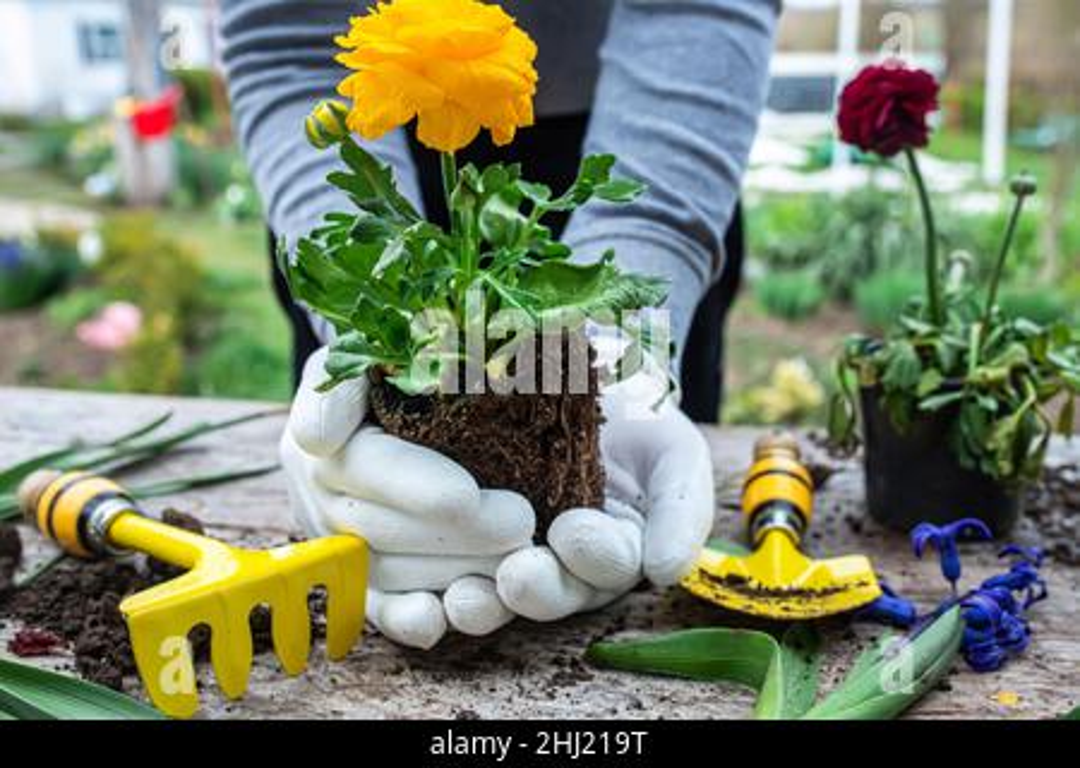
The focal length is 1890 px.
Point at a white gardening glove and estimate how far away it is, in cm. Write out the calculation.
Location: (402, 514)
Edges: (296, 397), (502, 625)
Size in the image = √((502 - 296)² + (625 - 397)²) = 307 px
Actual size ≈ 13.3 cm
Distance from the camera = focal length × actual size / size in the image = 1890 × 13.3 / 307 = 81.9 cm
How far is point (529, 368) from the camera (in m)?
0.808
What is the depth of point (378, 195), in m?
0.812
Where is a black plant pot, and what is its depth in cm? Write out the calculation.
Location: (927, 476)
Edges: (862, 435), (1011, 526)
Size in the image = √((1011 - 862)² + (526 - 435)²) = 175 px
Actual size ≈ 9.1 cm
Distance from the camera = focal length × actual size / size in the image = 1890 × 9.1 / 175 = 98.3 cm
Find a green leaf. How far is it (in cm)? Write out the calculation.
Location: (728, 663)
Edges: (591, 646), (817, 675)
Size in the image = √((817 - 591)² + (675 - 646)²) = 228 px
Actual size ≈ 9.9 cm
Distance from the camera = focal length × actual size / size in the image = 1890 × 9.9 / 228 = 82.1 cm
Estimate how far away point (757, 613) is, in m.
0.855
